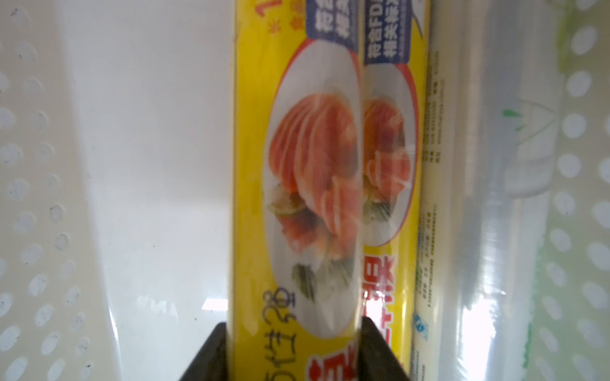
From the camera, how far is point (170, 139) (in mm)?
143

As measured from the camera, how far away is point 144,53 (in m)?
0.14

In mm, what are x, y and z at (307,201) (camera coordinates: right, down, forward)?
(1, 3, 77)

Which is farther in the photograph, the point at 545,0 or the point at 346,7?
the point at 545,0

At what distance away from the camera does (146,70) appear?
136 millimetres

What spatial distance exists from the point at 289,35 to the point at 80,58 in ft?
0.44

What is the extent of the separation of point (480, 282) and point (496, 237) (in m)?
0.02

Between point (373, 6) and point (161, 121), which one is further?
point (161, 121)

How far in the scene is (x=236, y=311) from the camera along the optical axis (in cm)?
7.8

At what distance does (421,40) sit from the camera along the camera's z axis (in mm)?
115

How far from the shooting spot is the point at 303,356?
0.08 m

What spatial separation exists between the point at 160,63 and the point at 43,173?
75 mm

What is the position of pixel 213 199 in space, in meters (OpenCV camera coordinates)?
(-0.053, 0.005, 0.150)

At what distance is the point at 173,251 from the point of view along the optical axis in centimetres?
15.3

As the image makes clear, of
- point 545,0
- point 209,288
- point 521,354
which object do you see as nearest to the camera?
point 545,0

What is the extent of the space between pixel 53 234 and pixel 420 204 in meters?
0.18

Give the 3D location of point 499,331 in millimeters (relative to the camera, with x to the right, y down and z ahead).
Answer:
(86, 58, 126)

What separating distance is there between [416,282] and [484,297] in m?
0.03

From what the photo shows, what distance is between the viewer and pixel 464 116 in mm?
116

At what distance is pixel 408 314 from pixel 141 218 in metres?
0.15

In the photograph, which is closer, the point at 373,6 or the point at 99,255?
the point at 373,6

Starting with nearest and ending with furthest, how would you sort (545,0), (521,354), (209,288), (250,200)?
(250,200)
(545,0)
(521,354)
(209,288)

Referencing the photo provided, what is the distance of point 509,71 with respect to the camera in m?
0.11
